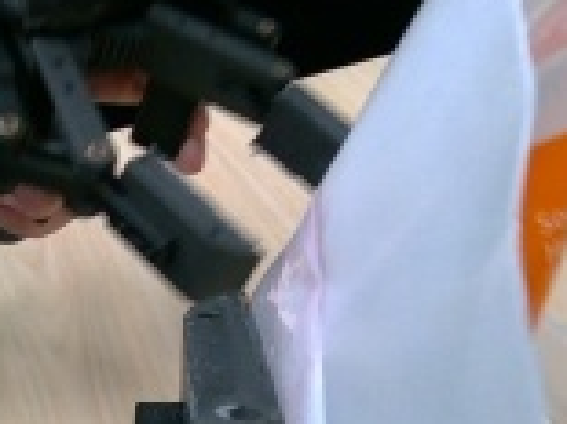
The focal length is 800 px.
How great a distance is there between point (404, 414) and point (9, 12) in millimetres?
180

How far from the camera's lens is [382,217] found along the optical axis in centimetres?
7.8

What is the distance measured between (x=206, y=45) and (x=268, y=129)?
0.101 feet

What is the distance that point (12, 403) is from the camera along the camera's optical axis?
0.314m

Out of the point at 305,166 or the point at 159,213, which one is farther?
the point at 305,166

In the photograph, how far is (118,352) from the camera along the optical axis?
0.337 m

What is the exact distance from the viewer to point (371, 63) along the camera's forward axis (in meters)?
0.580

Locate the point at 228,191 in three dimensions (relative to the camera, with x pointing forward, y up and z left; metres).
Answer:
(0.445, 0.011, 0.031)

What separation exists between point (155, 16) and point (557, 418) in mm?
186

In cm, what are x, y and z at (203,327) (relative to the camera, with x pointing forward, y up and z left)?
(10.3, -1.5, 1.1)

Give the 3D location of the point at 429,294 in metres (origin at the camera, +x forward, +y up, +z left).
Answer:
(0.070, -0.007, -0.012)

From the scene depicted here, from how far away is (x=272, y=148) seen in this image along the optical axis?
247 millimetres

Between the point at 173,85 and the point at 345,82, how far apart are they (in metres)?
0.320

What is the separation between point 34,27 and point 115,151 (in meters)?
0.048

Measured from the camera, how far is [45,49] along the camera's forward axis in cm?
20.6

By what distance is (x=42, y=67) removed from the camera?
202 millimetres

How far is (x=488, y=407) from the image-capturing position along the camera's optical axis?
0.062 meters

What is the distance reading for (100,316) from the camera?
0.360 m

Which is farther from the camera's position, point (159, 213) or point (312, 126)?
point (312, 126)

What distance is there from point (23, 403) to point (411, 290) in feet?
0.916
